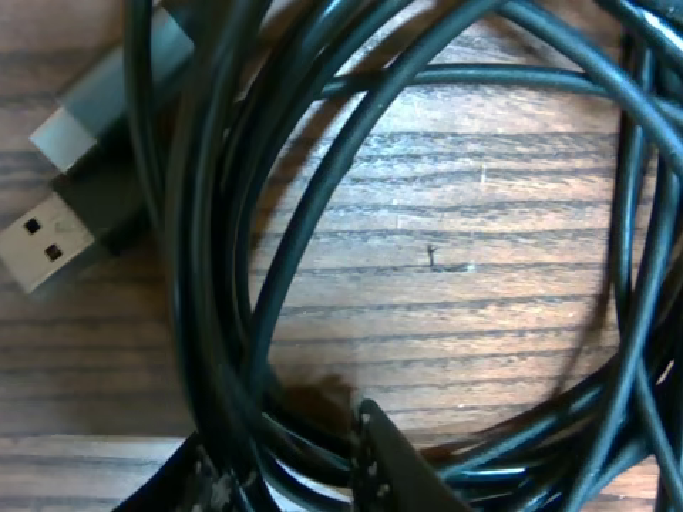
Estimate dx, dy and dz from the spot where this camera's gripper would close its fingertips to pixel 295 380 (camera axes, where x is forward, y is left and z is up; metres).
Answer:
(0.002, 0.001, 0.008)

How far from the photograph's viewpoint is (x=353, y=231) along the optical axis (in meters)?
0.09

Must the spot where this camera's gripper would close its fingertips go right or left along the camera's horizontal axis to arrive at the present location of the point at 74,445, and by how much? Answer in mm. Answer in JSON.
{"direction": "left", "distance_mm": 45}

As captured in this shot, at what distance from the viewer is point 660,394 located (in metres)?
0.11

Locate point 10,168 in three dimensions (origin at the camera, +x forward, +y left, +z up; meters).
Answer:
(0.074, 0.057, 0.015)

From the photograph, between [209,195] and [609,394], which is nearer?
[209,195]

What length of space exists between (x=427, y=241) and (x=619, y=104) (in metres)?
0.04

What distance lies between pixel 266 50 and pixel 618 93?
65mm

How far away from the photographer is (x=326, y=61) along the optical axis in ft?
0.26

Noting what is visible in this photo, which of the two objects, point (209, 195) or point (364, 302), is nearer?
point (209, 195)

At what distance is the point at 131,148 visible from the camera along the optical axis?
7.6 centimetres

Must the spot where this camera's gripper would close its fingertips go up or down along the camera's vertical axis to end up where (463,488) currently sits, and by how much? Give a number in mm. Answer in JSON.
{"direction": "down", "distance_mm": 21}

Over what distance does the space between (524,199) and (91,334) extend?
0.09 m

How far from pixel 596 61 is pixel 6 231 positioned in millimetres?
109

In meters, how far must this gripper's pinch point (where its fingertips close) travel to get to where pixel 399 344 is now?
0.03

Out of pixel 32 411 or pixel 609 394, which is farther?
pixel 609 394

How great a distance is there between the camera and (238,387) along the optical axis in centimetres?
8.7

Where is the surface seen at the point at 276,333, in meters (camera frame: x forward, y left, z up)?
(0.093, 0.013, -0.016)

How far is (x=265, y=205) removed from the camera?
8.6cm

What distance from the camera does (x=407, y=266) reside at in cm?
9.7

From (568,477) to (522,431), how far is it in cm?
1.4

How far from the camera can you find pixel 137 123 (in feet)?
0.23

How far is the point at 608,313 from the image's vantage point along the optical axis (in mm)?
113

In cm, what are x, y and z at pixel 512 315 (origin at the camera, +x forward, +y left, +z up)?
(10.6, -3.8, -1.3)

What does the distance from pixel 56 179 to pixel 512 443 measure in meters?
0.11
